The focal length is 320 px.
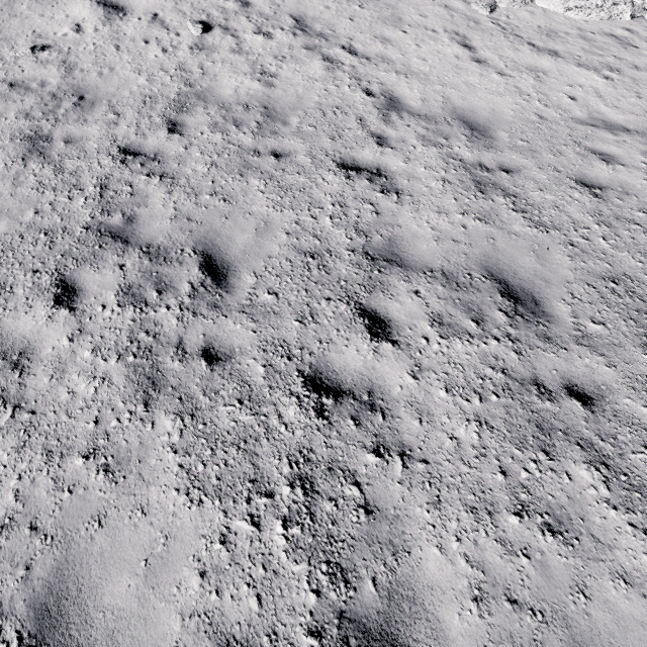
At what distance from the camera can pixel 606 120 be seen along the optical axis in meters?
6.66

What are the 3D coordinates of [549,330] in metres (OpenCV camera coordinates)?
(2.77, 0.08, 3.97)

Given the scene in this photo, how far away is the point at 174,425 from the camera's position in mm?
3373

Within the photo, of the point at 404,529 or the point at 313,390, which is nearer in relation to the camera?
the point at 404,529

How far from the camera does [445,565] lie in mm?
2717

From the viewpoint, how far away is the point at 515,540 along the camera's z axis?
2799mm

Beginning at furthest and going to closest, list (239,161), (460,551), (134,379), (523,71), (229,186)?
(523,71) → (239,161) → (229,186) → (134,379) → (460,551)

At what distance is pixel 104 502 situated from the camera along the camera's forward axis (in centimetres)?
299

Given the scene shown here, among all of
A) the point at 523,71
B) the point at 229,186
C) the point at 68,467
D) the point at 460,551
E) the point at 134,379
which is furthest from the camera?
the point at 523,71

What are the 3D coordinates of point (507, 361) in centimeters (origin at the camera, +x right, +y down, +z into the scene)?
(213, 44, 373)

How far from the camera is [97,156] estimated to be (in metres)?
6.03

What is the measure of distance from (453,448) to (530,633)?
138 centimetres

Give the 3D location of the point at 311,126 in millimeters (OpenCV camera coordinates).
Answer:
(-233, -3937, 6477)

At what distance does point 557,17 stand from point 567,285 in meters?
9.70

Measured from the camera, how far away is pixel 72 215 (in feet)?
17.0

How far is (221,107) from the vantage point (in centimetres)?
687

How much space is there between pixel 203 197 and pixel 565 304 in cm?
560

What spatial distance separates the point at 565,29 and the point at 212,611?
1383cm

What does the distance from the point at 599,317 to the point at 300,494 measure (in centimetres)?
418

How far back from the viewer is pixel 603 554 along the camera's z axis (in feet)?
8.96

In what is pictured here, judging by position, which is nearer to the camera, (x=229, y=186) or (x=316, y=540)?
(x=316, y=540)

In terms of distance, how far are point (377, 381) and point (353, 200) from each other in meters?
3.19
